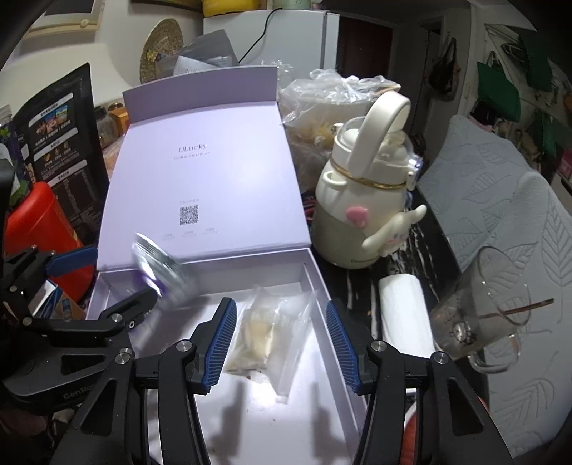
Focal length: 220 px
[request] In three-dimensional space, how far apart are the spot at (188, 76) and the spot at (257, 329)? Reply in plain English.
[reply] The vector from the spot at (188, 76) to the spot at (257, 329) has a length of 31.7 cm.
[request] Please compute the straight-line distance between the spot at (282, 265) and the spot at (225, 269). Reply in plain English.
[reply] The 3D distance between the spot at (282, 265) and the spot at (225, 269) comes to 5.5 cm.
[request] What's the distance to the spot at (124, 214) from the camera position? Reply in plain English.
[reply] From the lens, the spot at (124, 214) is about 18.9 cm away.
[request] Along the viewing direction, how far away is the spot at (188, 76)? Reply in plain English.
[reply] In camera coordinates, the spot at (188, 76) has a depth of 20.9 cm.
